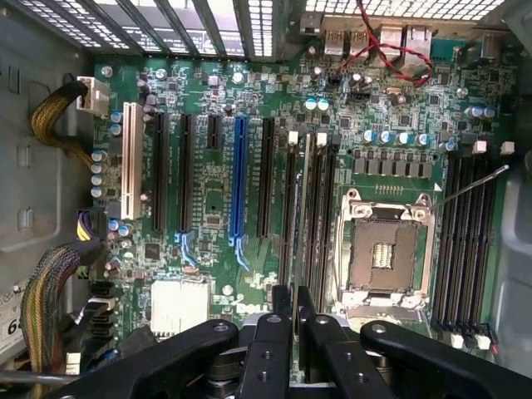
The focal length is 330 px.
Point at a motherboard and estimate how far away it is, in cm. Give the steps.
Position in the image: (246, 178)
Edges: (91, 191), (500, 186)
Apparent size = sqrt((500 - 91)**2 + (191 - 186)**2) = 409 px
True size ~ 31.6 cm
Depth = focal length * true size / apparent size = 330 * 31.6 / 409 = 25.5 cm
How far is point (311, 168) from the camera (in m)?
0.252
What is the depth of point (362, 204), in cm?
25.2
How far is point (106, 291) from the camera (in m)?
0.256
